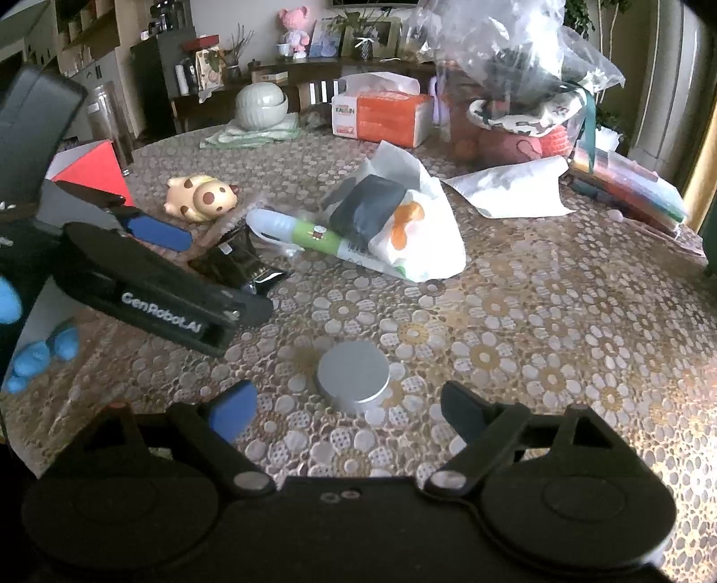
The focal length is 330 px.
Question: What's the z-distance of the grey lidded bowl at 262,105 from the camera? No need to be exact.
Answer: roughly 454 mm

Question: Is distance camera to the patterned table at 537,314 smaller than 300 mm? Yes or no?
Answer: yes

Question: Along the viewing direction, how far away is the round silver tin at 353,374? No need to be exact.
Answer: roughly 177 mm

Question: From the camera, how far is the orange tissue box at 381,114? No need to be exact.
Answer: roughly 407 mm

Question: The red box at 91,172 is less than 500 mm from camera, true? Yes or no?
Answer: yes

Question: Pick the farther one: point 177,382 or point 219,311.
Answer: point 177,382

Question: Is point 421,241 nearer the camera than point 346,251, or is it the reverse?
Answer: point 421,241

Question: how far is it the patterned table at 537,314 to the red box at 91,172
No need to be exact.
Answer: roughly 433 mm

